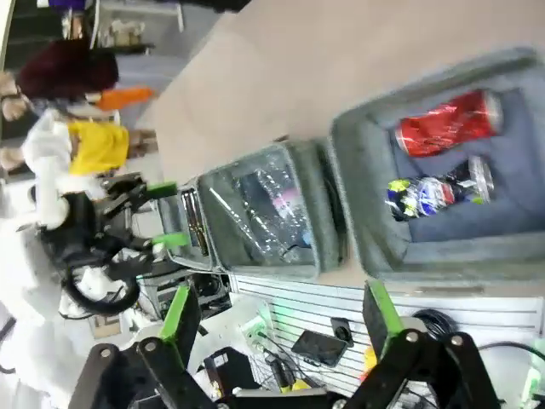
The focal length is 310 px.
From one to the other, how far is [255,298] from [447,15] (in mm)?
951

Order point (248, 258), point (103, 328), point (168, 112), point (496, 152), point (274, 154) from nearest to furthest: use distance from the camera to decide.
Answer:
point (496, 152) → point (274, 154) → point (248, 258) → point (168, 112) → point (103, 328)

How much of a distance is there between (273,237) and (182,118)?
496 mm

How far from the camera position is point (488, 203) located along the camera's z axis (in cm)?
30.9

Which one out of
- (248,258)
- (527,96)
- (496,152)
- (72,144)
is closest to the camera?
(527,96)

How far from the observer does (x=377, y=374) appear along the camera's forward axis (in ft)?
0.270

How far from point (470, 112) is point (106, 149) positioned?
237.4 cm

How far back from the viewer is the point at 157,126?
104.6 centimetres

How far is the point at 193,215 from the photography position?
835mm

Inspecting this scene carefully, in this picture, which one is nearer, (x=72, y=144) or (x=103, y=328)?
(x=72, y=144)

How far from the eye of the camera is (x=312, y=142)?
1.577ft

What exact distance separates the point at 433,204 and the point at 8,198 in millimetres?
6182

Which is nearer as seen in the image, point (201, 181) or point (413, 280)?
point (413, 280)

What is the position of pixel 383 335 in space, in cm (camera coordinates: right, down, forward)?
(4.3, 4.7, 10.7)

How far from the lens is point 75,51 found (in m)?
1.456

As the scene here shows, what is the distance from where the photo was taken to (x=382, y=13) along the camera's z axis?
35.8 centimetres

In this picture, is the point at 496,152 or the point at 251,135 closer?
the point at 496,152

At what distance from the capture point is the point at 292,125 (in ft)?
1.784

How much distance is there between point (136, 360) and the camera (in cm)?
9.4

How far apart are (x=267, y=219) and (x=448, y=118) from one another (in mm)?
414

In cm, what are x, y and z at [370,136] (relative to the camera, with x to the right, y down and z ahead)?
(13.7, -10.6, 41.2)

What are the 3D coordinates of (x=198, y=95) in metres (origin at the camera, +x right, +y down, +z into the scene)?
(-0.201, -0.313, 0.778)

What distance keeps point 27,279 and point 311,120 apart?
487 millimetres
